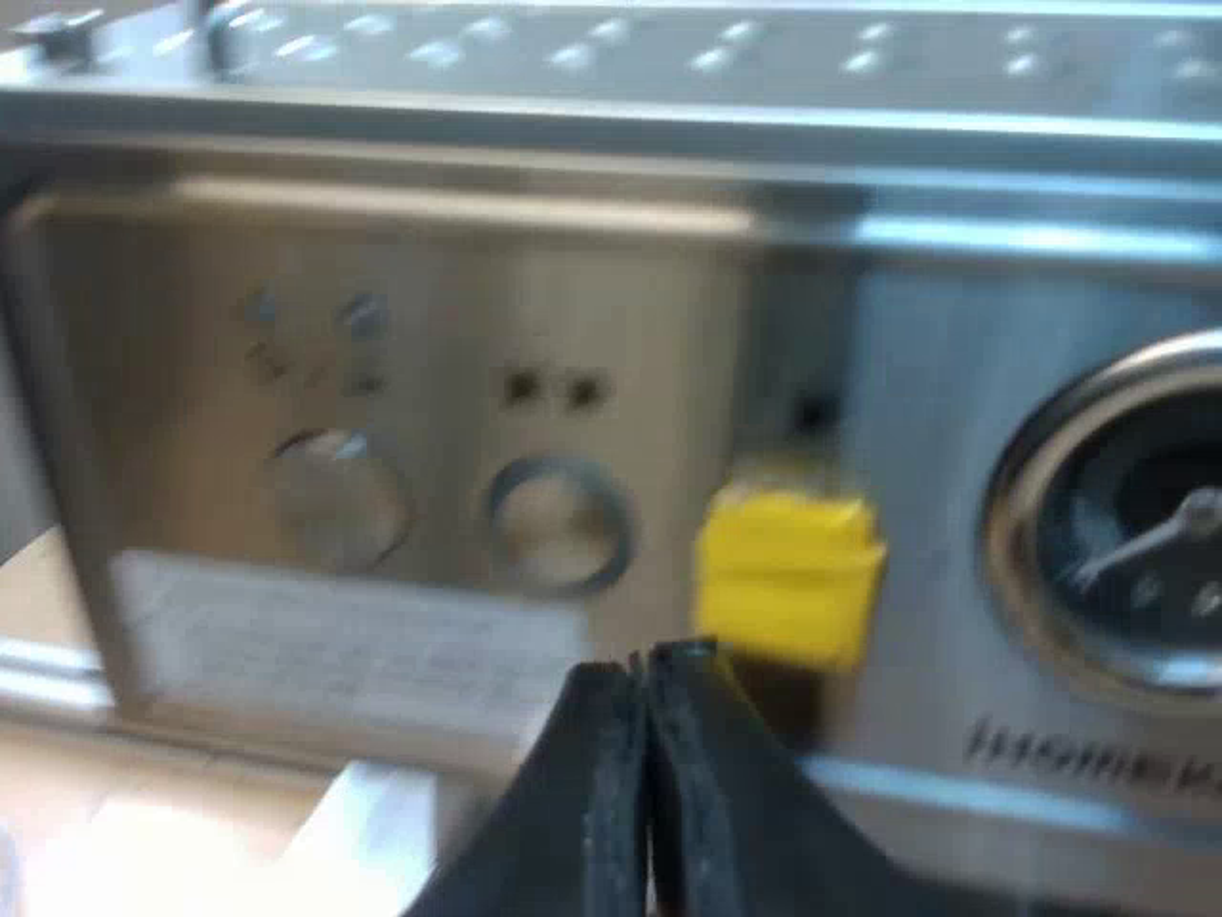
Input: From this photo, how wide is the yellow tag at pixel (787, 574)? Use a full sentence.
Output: The real width of the yellow tag at pixel (787, 574) is roughly 2.2 cm.
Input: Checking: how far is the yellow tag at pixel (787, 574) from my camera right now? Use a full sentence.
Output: The yellow tag at pixel (787, 574) sits 14.3 cm from the camera.
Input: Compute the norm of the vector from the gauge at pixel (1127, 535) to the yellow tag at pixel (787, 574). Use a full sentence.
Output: The direct distance between the gauge at pixel (1127, 535) and the yellow tag at pixel (787, 574) works out to 3.9 cm.
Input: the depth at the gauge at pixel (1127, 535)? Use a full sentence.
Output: The camera is separated from the gauge at pixel (1127, 535) by 13.4 cm.
